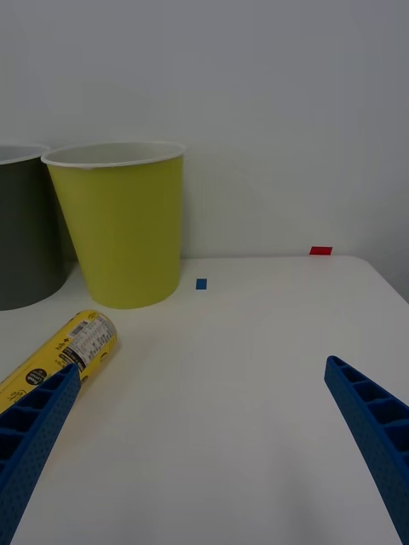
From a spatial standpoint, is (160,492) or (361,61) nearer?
(160,492)

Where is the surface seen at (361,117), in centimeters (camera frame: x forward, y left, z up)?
(56.2, -27.3, 26.7)

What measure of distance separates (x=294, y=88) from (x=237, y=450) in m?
0.537

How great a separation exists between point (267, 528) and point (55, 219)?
0.514m

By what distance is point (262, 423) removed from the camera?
345mm

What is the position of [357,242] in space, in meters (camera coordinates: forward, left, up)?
(0.675, -0.317, 0.066)

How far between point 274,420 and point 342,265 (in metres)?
0.402

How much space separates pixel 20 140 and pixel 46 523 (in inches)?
22.82

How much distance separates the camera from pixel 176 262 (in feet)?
1.853

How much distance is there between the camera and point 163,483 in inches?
11.57

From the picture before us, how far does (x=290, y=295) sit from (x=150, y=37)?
0.464 meters

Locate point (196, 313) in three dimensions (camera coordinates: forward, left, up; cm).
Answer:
(52.2, 0.7, -6.0)

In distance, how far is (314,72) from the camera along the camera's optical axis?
530mm

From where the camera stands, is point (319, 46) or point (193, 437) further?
point (319, 46)

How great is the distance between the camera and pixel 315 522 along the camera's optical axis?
26.4cm

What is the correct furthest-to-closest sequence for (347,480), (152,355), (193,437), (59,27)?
(59,27)
(152,355)
(193,437)
(347,480)

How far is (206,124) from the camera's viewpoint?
0.572m

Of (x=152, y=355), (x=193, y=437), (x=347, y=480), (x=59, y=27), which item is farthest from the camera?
(x=59, y=27)

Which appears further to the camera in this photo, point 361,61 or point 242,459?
point 361,61

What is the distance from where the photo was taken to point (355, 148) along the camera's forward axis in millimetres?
587

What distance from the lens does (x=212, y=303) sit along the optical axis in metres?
0.545

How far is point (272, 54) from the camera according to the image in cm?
51.9

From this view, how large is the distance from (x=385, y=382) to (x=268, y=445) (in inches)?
6.66
